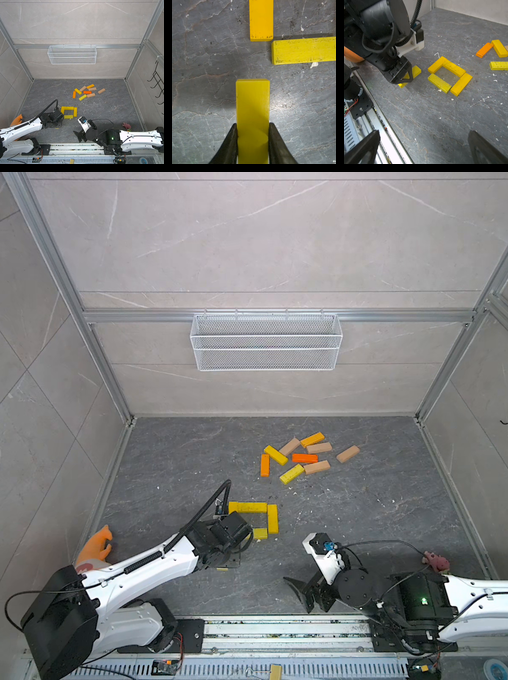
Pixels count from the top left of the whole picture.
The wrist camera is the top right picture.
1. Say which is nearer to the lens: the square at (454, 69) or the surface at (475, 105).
surface at (475, 105)
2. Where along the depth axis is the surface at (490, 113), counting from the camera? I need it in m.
0.272
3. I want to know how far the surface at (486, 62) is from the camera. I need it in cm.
37.3
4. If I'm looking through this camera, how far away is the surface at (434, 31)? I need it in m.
0.542
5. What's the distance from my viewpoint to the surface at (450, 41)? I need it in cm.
47.4
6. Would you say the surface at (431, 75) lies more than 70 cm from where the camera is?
no
